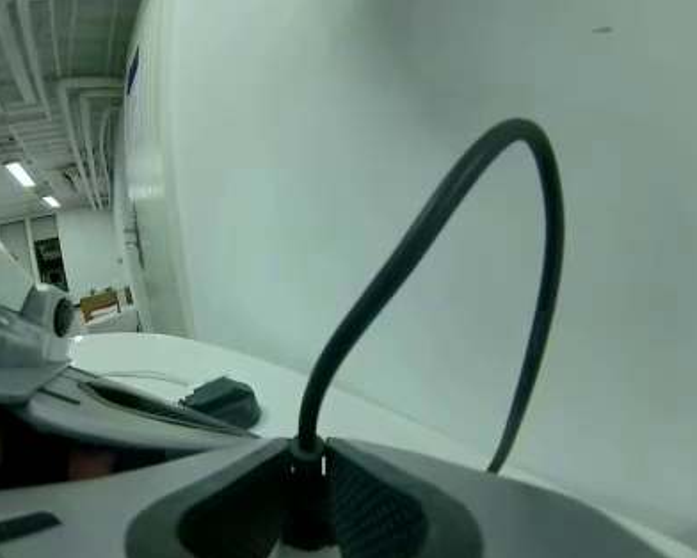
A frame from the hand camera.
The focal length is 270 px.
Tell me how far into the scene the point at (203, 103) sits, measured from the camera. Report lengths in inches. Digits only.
12.0
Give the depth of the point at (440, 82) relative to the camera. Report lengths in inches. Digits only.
5.1
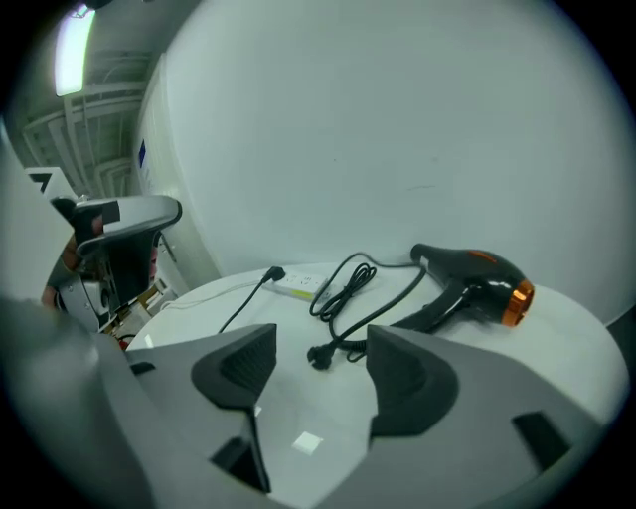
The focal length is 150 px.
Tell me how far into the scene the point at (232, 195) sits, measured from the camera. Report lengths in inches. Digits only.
16.2
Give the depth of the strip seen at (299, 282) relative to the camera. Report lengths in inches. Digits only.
11.8
